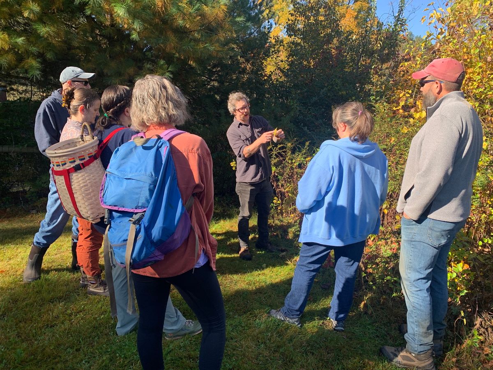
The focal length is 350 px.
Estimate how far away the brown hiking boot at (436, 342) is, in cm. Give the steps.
Edges: (399, 330), (443, 348)
Actual size ~ 35.5 cm
Size in the image = sqrt((443 - 399)**2 + (348 - 330)**2) = 48 px
Depth = focal length * actual size / size in the image = 350 * 35.5 / 48 = 258.9 cm
